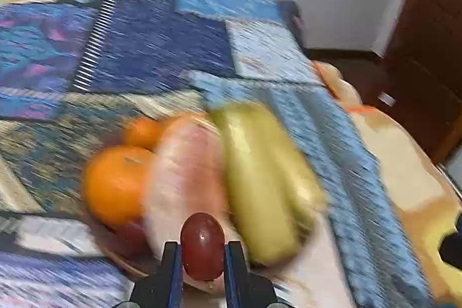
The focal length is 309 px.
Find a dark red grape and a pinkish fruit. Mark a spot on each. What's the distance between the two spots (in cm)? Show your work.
Dark red grape: at (202, 246), depth ≈ 12.6 cm
Pinkish fruit: at (187, 181), depth ≈ 17.4 cm
Offset in the image plane ≈ 2.7 cm
Depth offset = 17.4 - 12.6 = 4.8 cm
Total distance = √(offset in the image plane² + depth offset²) = √(2.7² + 4.8²) = 5.5 cm
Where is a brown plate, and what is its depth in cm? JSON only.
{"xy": [125, 262], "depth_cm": 17.8}
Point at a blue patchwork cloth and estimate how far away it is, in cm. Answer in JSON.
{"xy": [14, 131], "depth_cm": 27.1}
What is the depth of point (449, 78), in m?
1.344
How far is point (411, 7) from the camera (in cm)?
144.3
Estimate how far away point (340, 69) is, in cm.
173.0
